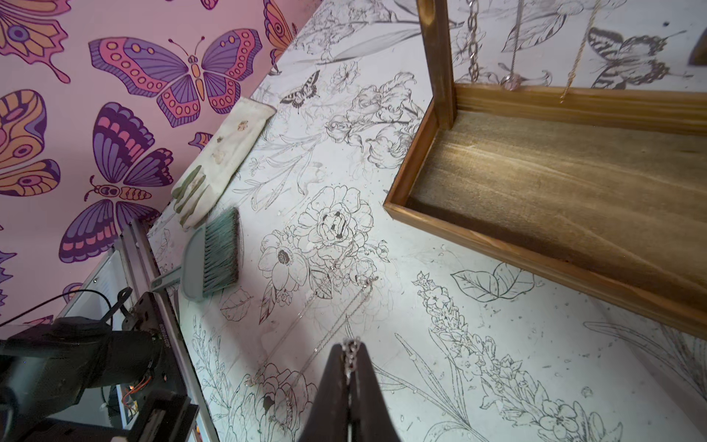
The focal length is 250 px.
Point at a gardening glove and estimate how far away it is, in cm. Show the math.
Location: (204, 180)
Opposite edges: (180, 214), (262, 104)
Span in pixels = sqrt((262 - 180)^2 + (214 - 104)^2) = 137 px
Actual span: about 24.5 cm
Distance = focal length * actual span / span in pixels = 250 * 24.5 / 137 = 44.7 cm
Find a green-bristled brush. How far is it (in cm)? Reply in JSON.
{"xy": [210, 260], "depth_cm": 38.5}
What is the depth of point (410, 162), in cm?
26.6
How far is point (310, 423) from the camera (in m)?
0.062
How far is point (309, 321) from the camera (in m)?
0.287
